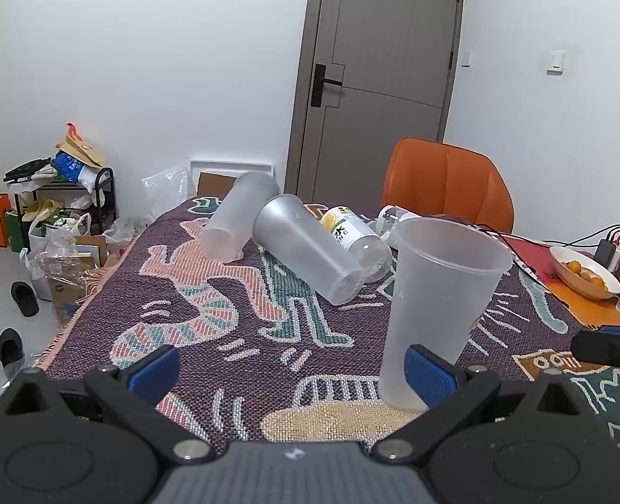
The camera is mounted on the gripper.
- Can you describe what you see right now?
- I see a table covered with a dark patterned cloth, holding an upright translucent cup, two more cups lying on their sides and a clear bottle, with an orange chair, a grey door and a cluttered shelf behind it.
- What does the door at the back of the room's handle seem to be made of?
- The handle looks like it's made of black metal.
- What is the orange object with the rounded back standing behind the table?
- It is a chair.
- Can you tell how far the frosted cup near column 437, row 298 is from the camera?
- roughly 200 mm
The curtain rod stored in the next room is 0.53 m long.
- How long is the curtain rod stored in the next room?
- 0.53 m
